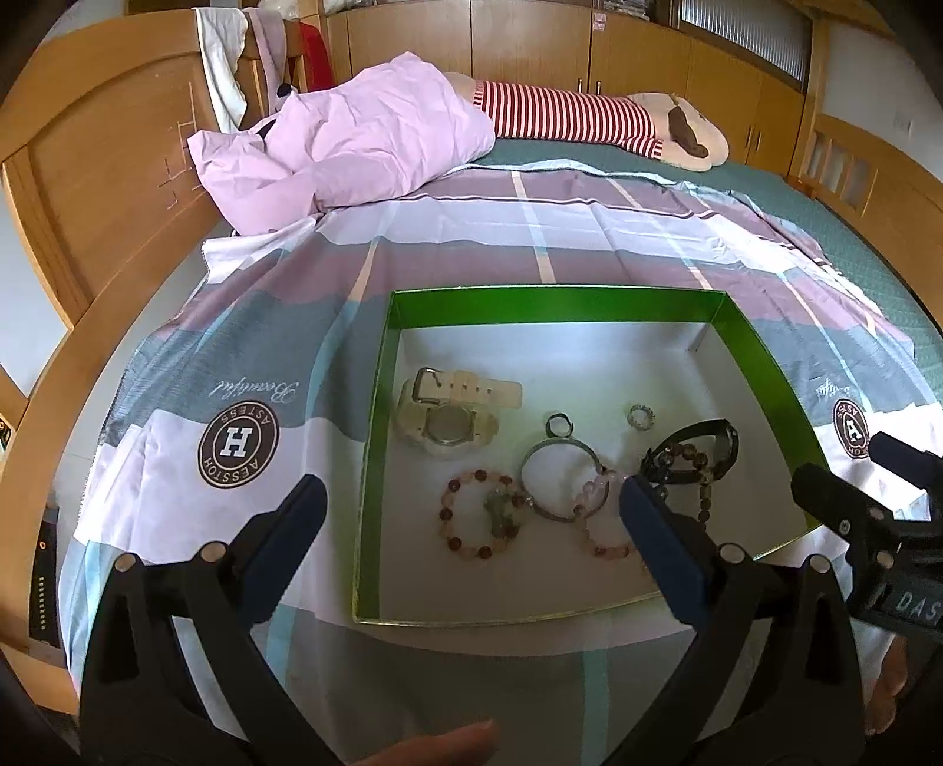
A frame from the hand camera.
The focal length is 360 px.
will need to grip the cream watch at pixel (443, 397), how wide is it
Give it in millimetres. 66 mm
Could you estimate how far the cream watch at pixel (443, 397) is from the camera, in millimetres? 199 mm
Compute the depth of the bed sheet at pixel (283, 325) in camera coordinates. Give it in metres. 0.322 m
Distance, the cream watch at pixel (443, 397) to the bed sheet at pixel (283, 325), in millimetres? 219 mm
